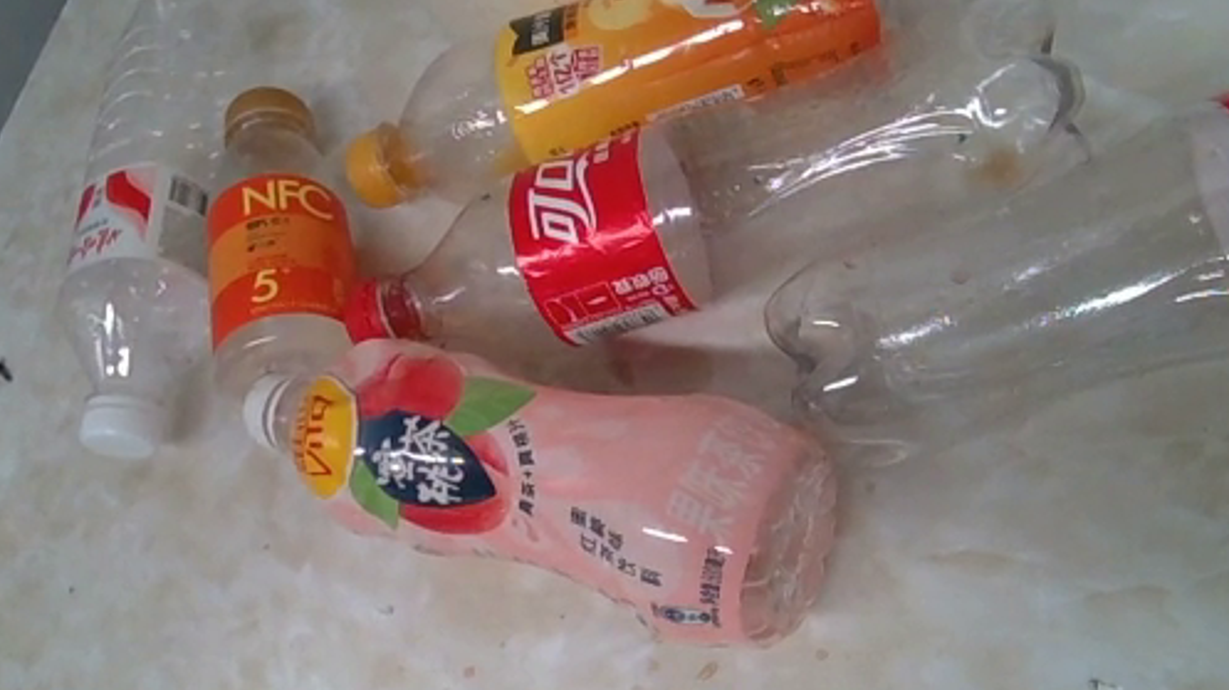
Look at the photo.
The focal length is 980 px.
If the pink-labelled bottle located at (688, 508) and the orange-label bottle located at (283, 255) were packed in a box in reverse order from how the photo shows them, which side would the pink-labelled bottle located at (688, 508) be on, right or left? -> left
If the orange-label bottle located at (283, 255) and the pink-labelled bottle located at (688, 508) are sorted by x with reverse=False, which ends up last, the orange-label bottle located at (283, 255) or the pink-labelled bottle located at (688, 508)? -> the pink-labelled bottle
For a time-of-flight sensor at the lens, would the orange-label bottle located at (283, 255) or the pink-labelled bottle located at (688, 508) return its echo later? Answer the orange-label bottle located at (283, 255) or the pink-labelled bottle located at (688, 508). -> the orange-label bottle
